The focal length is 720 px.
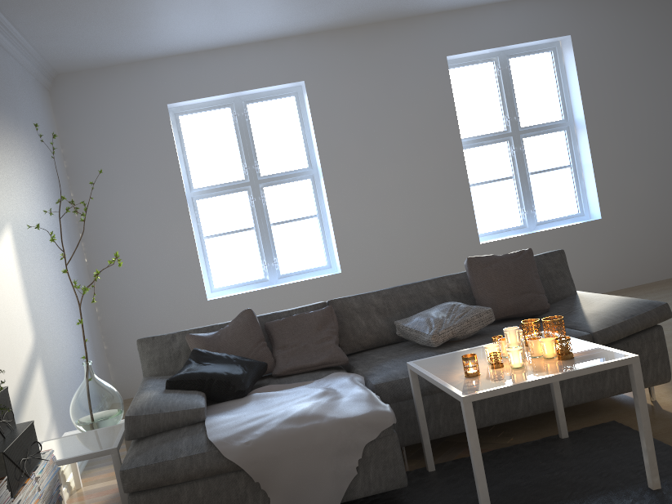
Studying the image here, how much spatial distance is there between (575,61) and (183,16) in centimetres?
367

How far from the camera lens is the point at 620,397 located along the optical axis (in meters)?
3.78

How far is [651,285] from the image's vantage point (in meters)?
6.80

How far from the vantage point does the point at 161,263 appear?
20.2ft

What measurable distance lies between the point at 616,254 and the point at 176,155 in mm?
4138

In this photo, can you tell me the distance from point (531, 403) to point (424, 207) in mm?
3309

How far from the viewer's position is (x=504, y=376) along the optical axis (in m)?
2.69

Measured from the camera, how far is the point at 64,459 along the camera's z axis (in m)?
3.02

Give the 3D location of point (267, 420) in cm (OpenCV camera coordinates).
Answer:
(-28, 68, 292)

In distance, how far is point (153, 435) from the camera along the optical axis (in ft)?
9.88

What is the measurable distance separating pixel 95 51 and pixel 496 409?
13.3 feet

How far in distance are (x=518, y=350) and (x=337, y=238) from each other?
3.76 metres

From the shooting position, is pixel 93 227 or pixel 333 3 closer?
pixel 333 3

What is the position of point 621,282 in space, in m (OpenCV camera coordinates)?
(2.68, 0.29, 6.91)

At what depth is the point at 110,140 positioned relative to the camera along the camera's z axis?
607 centimetres

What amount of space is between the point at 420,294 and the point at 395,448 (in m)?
1.46

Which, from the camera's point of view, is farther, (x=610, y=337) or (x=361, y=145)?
(x=361, y=145)

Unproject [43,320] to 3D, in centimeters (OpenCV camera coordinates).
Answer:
(-173, 41, 421)

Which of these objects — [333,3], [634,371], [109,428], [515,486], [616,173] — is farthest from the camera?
[616,173]

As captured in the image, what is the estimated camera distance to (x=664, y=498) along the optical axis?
258 centimetres

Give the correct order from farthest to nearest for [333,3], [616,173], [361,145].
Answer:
[616,173] > [361,145] > [333,3]

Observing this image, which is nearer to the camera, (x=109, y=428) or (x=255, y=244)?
(x=109, y=428)

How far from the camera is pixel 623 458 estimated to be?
118 inches
